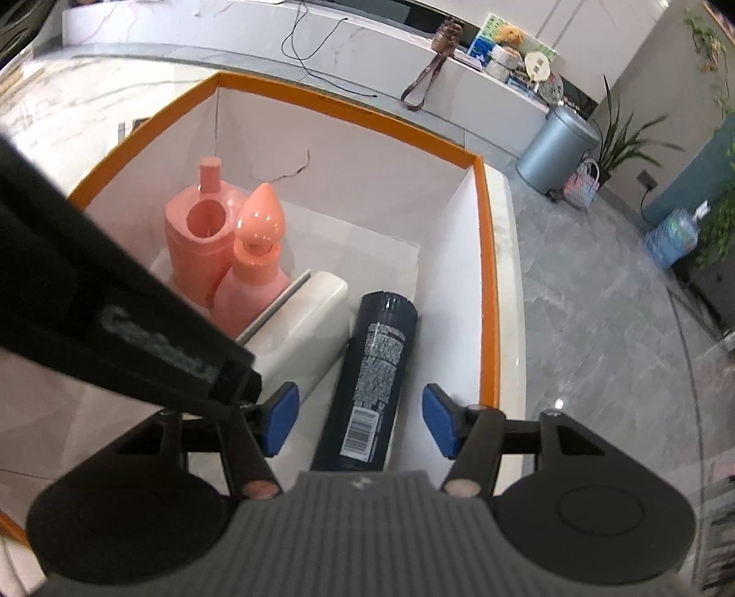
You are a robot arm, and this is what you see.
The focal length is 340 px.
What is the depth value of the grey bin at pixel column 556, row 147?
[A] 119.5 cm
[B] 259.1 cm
A

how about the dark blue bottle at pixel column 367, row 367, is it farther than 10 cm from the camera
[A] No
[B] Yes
B

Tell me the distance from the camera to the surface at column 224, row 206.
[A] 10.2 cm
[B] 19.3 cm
B

